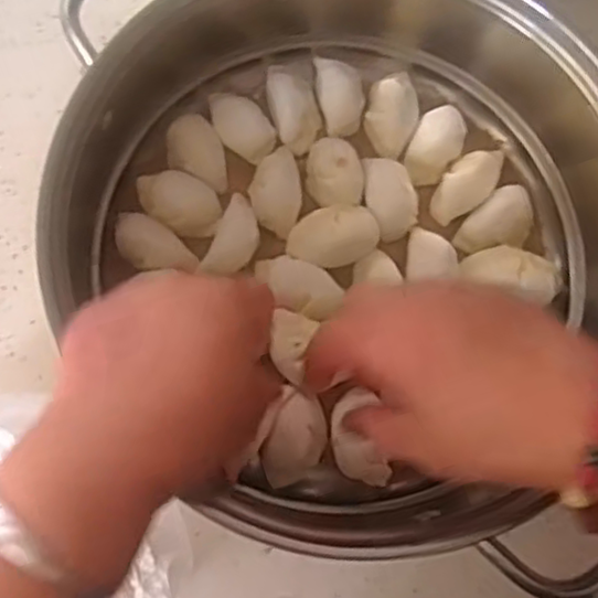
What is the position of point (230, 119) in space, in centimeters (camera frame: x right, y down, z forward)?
(-3.8, -9.9, 40.1)

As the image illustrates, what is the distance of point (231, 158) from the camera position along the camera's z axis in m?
0.405

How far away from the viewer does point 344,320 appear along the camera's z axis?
30.0 cm

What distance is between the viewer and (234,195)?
405mm

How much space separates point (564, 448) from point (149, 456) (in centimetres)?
13.7

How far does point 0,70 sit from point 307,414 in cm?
26.7

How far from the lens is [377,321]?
0.944 ft

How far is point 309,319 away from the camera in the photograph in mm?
378

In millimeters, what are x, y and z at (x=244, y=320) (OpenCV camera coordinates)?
(-21, 8, 280)

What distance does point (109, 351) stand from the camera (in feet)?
0.854

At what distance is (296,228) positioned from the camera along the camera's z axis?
0.398 meters

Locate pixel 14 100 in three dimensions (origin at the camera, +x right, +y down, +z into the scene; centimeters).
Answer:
(-16.6, -11.6, 41.6)

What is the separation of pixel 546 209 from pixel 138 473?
280 mm

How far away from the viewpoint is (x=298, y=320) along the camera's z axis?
14.88 inches

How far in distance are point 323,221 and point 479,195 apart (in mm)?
85

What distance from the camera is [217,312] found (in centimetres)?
27.2
